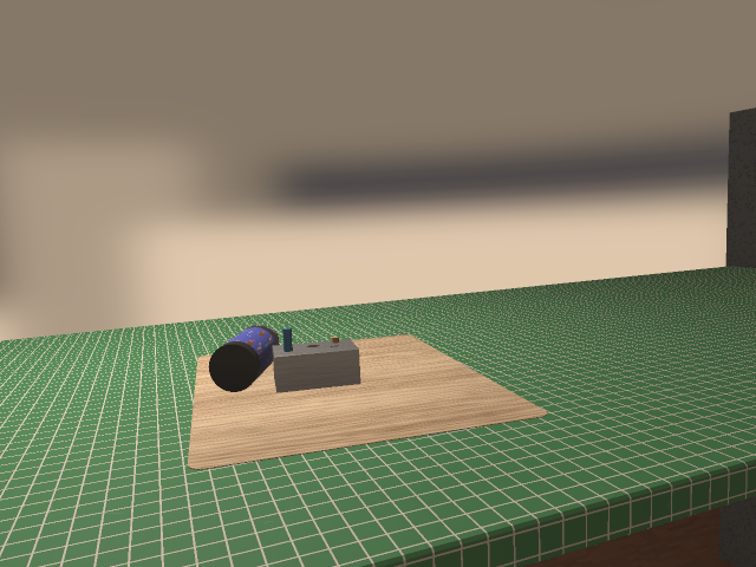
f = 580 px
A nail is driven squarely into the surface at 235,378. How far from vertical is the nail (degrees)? 90
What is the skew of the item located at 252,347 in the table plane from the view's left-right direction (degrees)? 87
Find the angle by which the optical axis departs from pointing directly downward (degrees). 83
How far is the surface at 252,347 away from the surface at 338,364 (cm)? 10
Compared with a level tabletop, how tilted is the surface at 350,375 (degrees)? 90
